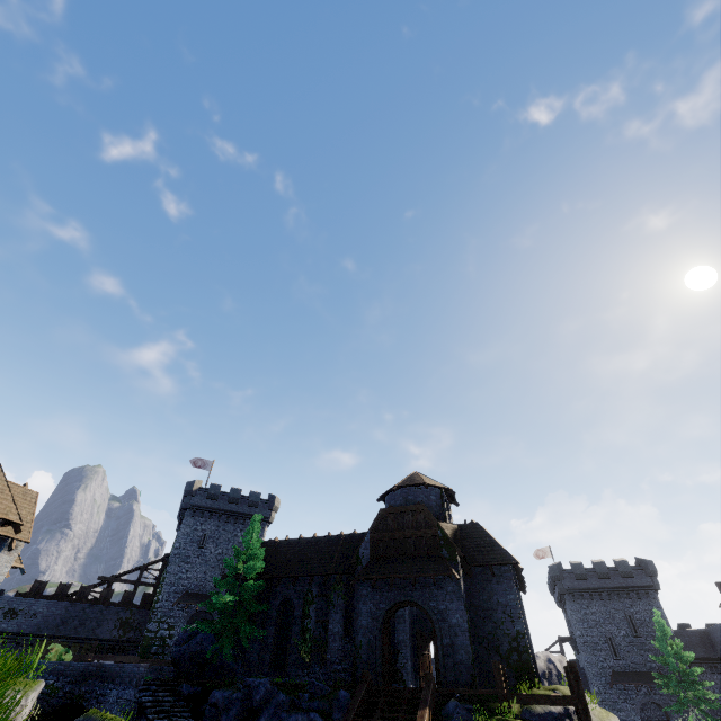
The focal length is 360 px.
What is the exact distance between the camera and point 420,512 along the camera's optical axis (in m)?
23.6

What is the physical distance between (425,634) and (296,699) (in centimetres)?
1577

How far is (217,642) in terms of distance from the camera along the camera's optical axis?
22047 millimetres

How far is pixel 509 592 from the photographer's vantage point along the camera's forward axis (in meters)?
21.6

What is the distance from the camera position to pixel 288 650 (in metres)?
23.6

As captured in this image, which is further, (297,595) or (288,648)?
(297,595)

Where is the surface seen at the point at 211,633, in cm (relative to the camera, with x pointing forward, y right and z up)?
(2292, -949, -1737)

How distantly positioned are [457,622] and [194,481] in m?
36.1

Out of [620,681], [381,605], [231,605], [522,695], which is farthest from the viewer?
[620,681]

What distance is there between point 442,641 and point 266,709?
8.91 m

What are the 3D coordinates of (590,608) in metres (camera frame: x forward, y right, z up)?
(43.91, 28.06, -30.25)

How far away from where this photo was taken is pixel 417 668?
88.9 ft

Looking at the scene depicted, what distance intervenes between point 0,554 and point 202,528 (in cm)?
2413

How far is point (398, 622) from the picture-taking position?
88.5 feet

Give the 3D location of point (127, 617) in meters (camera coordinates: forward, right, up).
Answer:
(36.78, -23.74, -26.26)

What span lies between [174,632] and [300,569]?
20.8 meters

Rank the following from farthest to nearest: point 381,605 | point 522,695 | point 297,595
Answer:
point 297,595, point 381,605, point 522,695

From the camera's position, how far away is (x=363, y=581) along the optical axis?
2189 centimetres

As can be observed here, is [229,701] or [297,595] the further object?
[297,595]

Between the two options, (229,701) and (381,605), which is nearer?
(229,701)

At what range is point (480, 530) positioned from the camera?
997 inches

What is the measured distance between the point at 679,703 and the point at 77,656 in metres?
53.3

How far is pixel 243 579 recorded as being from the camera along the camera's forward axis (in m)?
27.3
